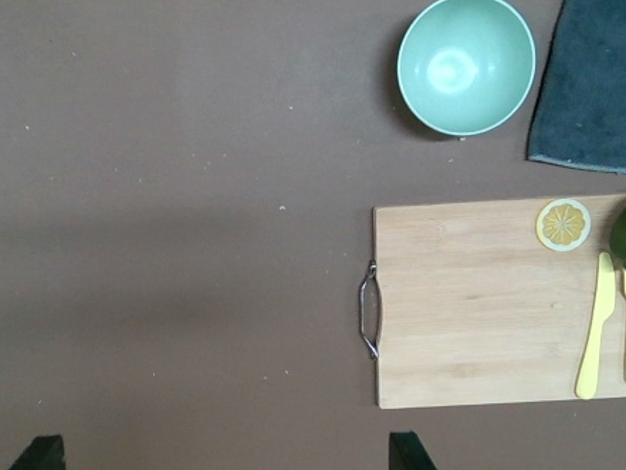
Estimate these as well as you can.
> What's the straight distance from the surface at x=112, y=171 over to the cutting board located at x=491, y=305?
0.448 m
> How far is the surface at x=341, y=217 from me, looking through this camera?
0.615 m
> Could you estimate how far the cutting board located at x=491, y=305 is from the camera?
0.633 m
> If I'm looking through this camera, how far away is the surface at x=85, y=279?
0.607 m
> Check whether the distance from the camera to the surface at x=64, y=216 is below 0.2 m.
no
